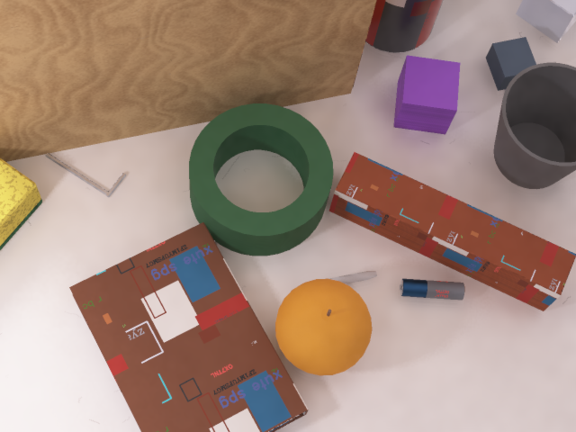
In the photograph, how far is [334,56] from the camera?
84.1cm

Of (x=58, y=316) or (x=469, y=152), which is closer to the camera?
(x=58, y=316)

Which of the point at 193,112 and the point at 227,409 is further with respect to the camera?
the point at 193,112

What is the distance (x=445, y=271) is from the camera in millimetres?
858

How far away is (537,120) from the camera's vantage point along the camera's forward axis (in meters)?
0.905

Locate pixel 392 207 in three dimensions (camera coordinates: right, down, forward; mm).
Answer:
(83, -7, 825)

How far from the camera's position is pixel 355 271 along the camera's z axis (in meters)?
0.853

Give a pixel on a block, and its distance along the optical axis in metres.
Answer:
(508, 60), 0.907 metres

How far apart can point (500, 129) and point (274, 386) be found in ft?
0.900

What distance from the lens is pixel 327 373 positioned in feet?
2.575

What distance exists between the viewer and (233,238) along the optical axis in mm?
824

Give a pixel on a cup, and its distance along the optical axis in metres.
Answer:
(538, 126), 0.909 metres

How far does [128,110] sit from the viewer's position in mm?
836

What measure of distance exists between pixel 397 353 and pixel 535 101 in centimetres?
24.5

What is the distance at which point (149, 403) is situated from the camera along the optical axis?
78.1cm

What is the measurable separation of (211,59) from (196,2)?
0.274 ft

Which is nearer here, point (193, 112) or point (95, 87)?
point (95, 87)

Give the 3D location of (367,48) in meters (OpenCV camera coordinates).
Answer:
(0.071, -0.149, 0.930)

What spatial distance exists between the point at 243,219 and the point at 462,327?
198 mm
